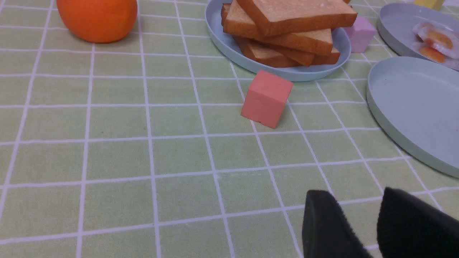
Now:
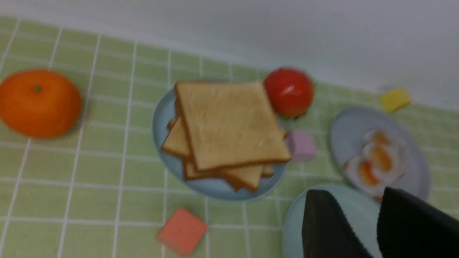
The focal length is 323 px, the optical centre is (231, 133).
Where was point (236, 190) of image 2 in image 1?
[306, 67]
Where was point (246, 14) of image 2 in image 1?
out of view
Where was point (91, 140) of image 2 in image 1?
[152, 45]
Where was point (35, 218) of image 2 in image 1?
[116, 103]
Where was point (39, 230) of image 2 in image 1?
[123, 113]
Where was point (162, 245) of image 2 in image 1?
[250, 120]
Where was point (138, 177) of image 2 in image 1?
[207, 70]
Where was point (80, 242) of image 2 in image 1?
[167, 120]
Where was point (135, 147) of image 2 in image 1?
[195, 49]
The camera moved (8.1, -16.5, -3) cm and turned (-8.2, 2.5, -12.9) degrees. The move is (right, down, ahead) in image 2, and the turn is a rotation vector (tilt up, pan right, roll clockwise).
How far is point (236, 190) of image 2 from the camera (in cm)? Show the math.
In image 1: (306, 67)
Lens distortion: small
Corrected for the turn = (306, 67) rotated by (8.2, -2.5, 12.9) degrees = (312, 36)
Parallax in y = 36 − 190 = -154 px
Pixels from centre = 36 − 133 = -97 px
Depth = (focal length × move down − pixels from centre × move ahead) ÷ parallax = (323 × (-16.5) − (-97) × (-3)) ÷ (-154) = (-5329.5 − 291) ÷ (-154) = -5620.5 ÷ (-154) = 36.5 cm
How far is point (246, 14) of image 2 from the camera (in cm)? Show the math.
In image 1: out of view, so can't triangulate
Depth by eye ≈ 46.6 cm
